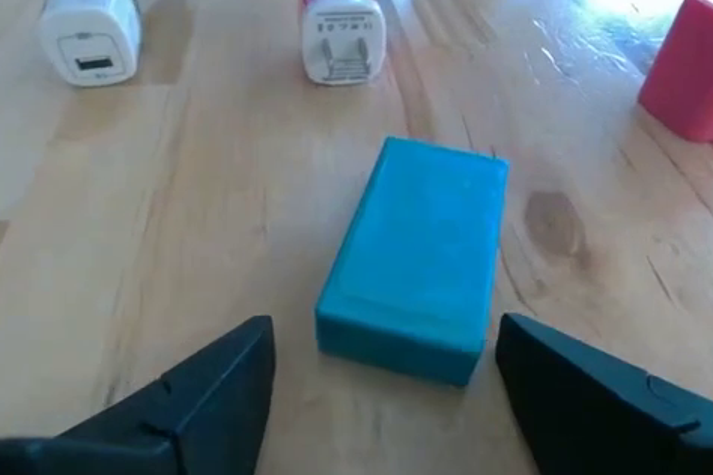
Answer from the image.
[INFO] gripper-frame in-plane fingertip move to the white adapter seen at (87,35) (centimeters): left 10 and up 7
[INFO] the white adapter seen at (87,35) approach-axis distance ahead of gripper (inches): 3
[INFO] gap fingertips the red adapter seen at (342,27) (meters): 0.11
